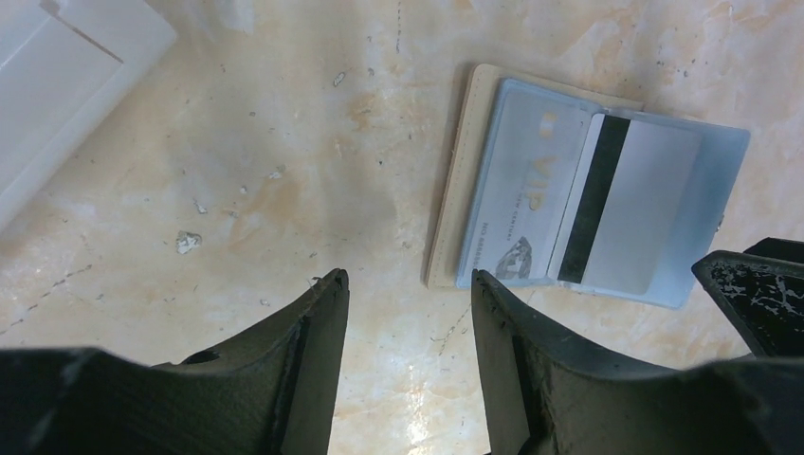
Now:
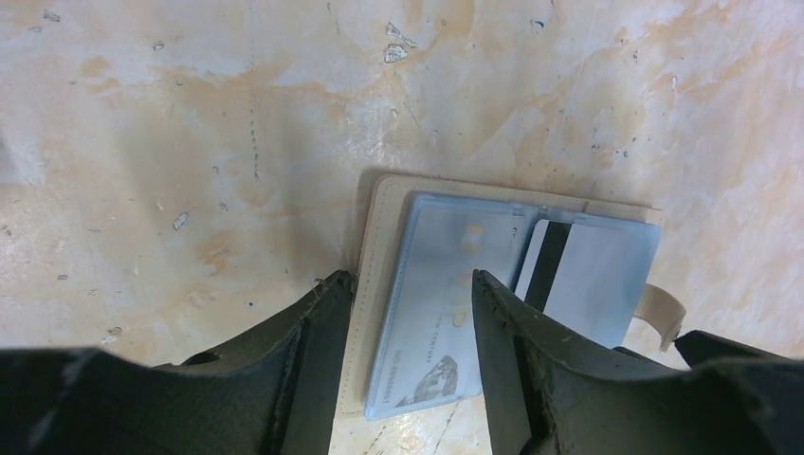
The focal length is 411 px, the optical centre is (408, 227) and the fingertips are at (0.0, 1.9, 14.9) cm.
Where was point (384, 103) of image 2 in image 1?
[497, 1]
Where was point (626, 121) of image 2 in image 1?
[687, 43]
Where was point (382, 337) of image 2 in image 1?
[473, 206]
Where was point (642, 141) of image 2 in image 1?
[700, 64]
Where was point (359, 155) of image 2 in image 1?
[473, 42]
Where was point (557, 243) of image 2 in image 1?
[616, 137]
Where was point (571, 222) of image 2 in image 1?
[630, 118]
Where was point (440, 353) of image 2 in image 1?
[518, 233]
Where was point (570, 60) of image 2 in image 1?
out of view
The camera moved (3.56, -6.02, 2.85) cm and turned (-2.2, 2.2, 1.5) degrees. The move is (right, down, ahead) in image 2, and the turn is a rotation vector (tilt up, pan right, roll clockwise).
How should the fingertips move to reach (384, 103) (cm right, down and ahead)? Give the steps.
Match in image 1: (497, 1)
Lens distortion: small
Without the rotation = (497, 1) rotated by (2.2, -2.2, -1.5) degrees = (476, -20)
Disparity in y = -20 − 103 = -123 px
Pixels from centre = -20 − 227 = -247 px
Depth = (focal length × move down − pixels from centre × move ahead) / disparity = (411 × (-6.02) − (-247) × 2.85) / (-123) = (-2474.22 − (-703.95)) / (-123) = -1770.27 / (-123) = 14.4 cm
Right of the camera = (x − centre x) × depth / focal length = (384 − 408) × 14.4 / 411 = -0.8 cm
Down from the camera = (y − centre y) × depth / focal length = (103 − 227) × 14.4 / 411 = -4.3 cm
From the fingertips = (right, down, depth) − fingertips = (-0.8, -4.3, 14.4) − (0.0, 1.9, 14.9) = (-0.8, -6.2, -0.5) cm
Would the fingertips close on that exact spot? no
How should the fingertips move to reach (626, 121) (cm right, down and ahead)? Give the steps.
Match in image 1: (687, 43)
Lens distortion: small
Without the rotation = (687, 43) rotated by (2.2, -2.2, -1.5) degrees = (664, 22)
Disparity in y = 22 − 121 = -99 px
Pixels from centre = 22 − 227 = -205 px
Depth = (focal length × move down − pixels from centre × move ahead) / disparity = (411 × (-6.02) − (-205) × 2.85) / (-99) = (-2474.22 − (-584.25)) / (-99) = -1889.97 / (-99) = 19.1 cm
Right of the camera = (x − centre x) × depth / focal length = (626 − 408) × 19.1 / 411 = 10.1 cm
Down from the camera = (y − centre y) × depth / focal length = (121 − 227) × 19.1 / 411 = -4.9 cm
From the fingertips = (right, down, depth) − fingertips = (10.1, -4.9, 19.1) − (0.0, 1.9, 14.9) = (10.1, -6.8, 4.2) cm
Would the fingertips close on that exact spot? no
